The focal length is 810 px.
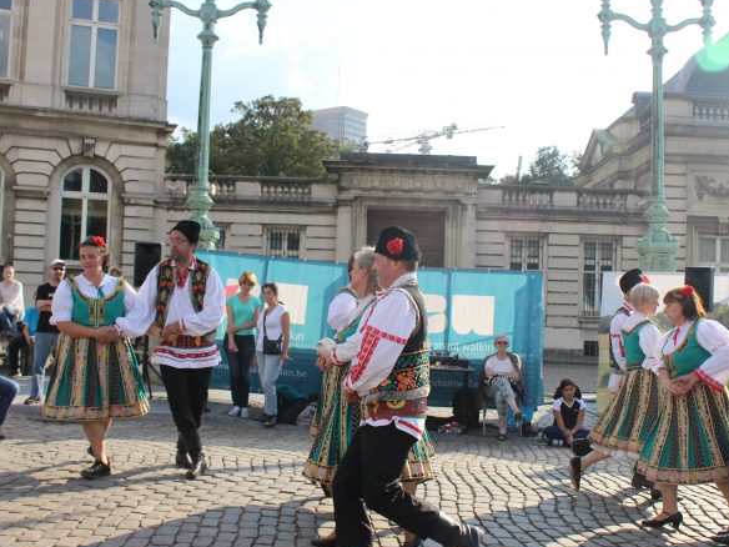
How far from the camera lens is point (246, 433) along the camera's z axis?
10237 millimetres

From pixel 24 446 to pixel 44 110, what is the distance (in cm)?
1967

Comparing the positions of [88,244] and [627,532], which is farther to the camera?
[88,244]

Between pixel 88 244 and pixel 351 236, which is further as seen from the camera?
pixel 351 236

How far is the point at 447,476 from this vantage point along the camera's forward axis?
24.8 feet

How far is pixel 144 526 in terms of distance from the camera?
5468 millimetres

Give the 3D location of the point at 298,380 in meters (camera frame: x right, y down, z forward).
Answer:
(-0.99, 1.62, 12.40)

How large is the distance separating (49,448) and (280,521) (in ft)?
11.9

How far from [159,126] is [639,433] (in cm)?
2266

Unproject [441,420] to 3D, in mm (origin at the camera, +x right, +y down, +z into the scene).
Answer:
(1108, 2112, 11614)

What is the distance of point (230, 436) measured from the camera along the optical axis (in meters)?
9.93

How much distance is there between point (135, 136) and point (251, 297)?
1598 centimetres

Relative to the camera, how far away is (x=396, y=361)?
4.50 metres

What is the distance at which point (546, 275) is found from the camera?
27.3m

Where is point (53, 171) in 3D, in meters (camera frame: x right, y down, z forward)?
(-9.69, -3.17, 26.07)

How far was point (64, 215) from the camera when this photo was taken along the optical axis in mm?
26335

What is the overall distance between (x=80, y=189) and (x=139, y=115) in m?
2.98

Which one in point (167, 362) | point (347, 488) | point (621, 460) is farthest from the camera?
point (621, 460)

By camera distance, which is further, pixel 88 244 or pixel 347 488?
pixel 88 244

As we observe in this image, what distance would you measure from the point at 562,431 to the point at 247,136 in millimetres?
35888

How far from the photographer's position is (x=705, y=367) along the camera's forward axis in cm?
596

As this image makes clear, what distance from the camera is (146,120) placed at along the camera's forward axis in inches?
1037

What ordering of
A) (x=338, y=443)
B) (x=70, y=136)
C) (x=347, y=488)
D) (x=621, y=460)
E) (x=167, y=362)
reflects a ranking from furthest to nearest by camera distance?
(x=70, y=136)
(x=621, y=460)
(x=167, y=362)
(x=338, y=443)
(x=347, y=488)
